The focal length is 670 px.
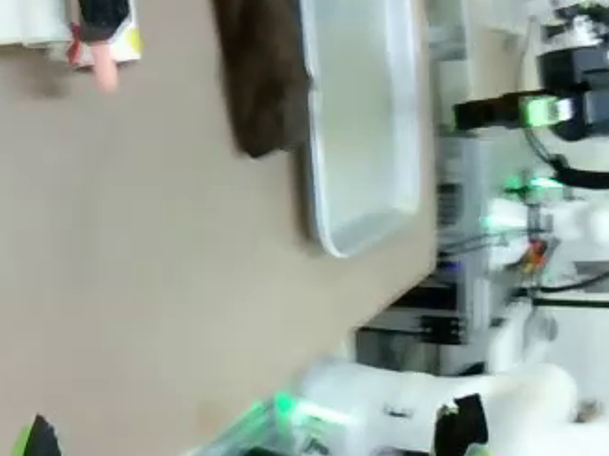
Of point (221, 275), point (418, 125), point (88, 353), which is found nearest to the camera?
point (88, 353)

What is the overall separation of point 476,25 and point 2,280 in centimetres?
182.1

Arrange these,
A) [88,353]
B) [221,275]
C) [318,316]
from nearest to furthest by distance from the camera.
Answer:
1. [88,353]
2. [221,275]
3. [318,316]

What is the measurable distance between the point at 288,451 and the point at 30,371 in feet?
2.03

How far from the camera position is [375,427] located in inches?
37.89

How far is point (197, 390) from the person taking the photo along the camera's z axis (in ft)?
1.82

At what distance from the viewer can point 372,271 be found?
0.86 meters

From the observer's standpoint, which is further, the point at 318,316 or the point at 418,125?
the point at 418,125

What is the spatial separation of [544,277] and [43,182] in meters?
2.37

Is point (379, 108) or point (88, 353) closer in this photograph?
point (88, 353)

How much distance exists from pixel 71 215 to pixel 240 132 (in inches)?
7.85

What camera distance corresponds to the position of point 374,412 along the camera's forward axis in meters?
0.96

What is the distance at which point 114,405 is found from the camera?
1.541 feet

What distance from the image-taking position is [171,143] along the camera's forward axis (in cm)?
51.4

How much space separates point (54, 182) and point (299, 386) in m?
0.66

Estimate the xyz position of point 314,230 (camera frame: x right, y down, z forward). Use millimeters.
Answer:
(11, 3, 713)

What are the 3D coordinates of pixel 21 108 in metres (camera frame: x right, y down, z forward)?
(-0.174, -0.075, 0.388)

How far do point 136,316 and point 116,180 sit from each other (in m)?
0.10

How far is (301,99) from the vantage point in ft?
1.99

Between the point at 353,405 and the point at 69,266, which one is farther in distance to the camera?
the point at 353,405

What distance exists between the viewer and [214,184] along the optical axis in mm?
564

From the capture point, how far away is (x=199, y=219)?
1.803ft

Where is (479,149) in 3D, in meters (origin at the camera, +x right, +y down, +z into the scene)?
(0.539, -0.235, 2.006)
